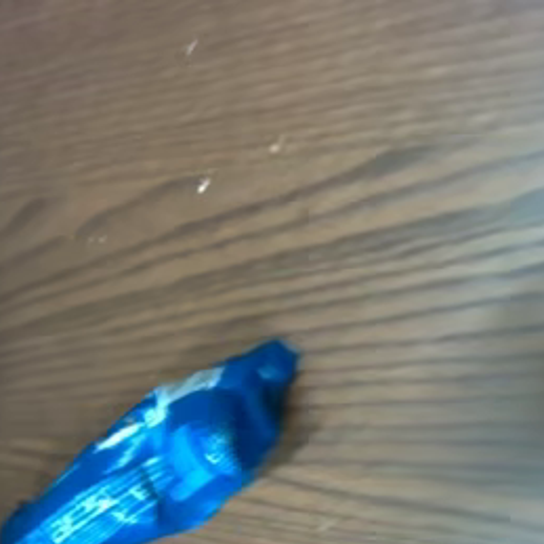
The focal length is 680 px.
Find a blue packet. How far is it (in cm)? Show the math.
Location: (150, 482)
Edges: (114, 426), (199, 524)
Apparent size = √((199 - 114)² + (524 - 426)²) = 130 px
Actual size ≈ 5.2 cm
Depth = focal length · actual size / apparent size = 680 · 5.2 / 130 = 27.2 cm
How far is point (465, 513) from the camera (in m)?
0.25
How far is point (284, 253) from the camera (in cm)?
26.2
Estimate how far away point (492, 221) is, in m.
0.23
